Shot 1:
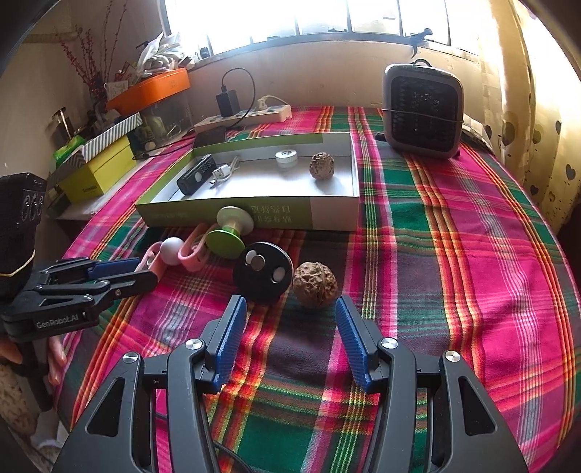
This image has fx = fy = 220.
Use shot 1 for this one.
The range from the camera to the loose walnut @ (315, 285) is 13.0 centimetres.
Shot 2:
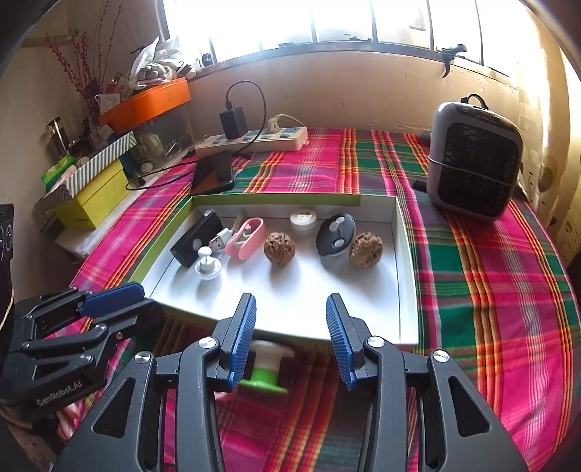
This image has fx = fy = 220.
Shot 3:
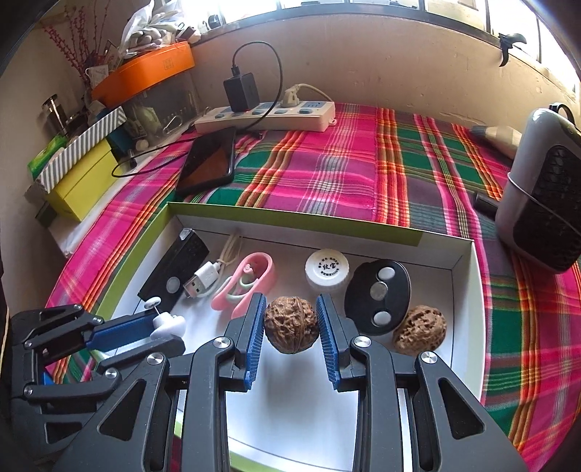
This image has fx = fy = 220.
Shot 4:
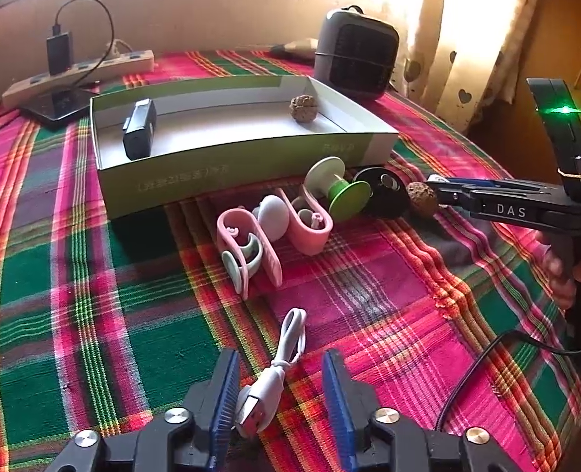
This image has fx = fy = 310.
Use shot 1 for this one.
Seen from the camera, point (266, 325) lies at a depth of 13.9 centimetres.
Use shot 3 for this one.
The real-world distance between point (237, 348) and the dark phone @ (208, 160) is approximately 25.2 centimetres.
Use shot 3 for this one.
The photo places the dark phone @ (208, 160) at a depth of 26.3 centimetres.
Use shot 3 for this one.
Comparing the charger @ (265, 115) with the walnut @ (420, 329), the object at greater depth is the charger.
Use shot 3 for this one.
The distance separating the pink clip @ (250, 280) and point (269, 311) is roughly 3.9 centimetres.
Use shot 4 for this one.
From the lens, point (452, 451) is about 5.8 centimetres away.
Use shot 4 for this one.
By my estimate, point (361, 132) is 23.0 centimetres from the camera.
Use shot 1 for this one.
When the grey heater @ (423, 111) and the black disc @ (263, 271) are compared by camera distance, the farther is the grey heater.
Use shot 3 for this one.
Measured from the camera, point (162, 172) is 29.6 centimetres away.
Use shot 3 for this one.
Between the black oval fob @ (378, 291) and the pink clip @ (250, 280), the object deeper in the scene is the pink clip.
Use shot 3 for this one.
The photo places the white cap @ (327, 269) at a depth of 13.1 centimetres.
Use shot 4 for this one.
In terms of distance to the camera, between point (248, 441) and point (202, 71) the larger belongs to point (202, 71).
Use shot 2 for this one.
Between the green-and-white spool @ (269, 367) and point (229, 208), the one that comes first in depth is the green-and-white spool @ (269, 367).
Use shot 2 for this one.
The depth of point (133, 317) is 11.0 centimetres.
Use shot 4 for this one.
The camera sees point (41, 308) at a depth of 11.4 centimetres.
